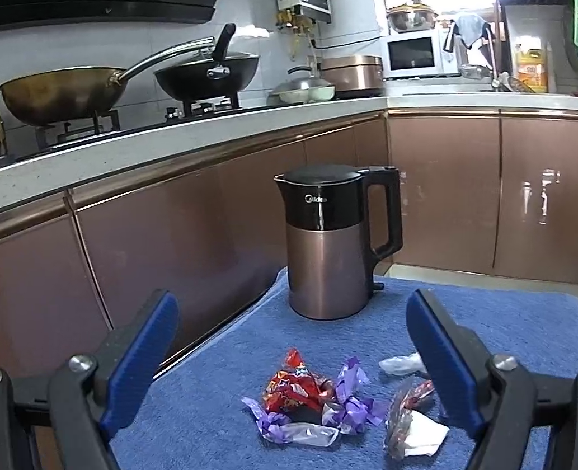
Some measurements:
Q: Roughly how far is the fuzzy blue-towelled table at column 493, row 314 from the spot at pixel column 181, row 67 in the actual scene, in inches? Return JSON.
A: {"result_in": 35}
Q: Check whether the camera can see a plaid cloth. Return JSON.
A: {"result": false}
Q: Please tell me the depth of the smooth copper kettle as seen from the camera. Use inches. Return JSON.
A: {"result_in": 21}
